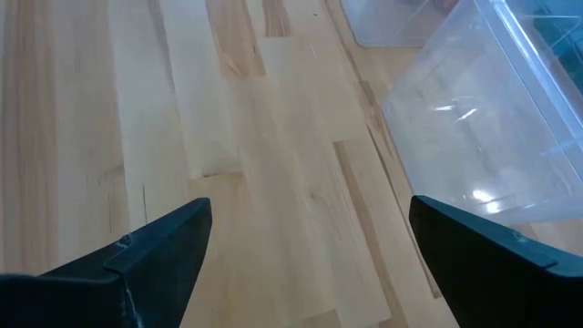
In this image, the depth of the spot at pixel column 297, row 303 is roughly 0.22m.
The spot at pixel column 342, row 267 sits 0.24m from the camera.
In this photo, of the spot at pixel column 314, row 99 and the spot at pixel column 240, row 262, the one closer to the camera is the spot at pixel column 240, row 262.
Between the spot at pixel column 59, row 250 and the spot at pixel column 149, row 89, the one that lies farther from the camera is the spot at pixel column 149, row 89.
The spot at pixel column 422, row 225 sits 0.10m from the camera.
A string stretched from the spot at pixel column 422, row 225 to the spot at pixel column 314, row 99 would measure 0.21m.
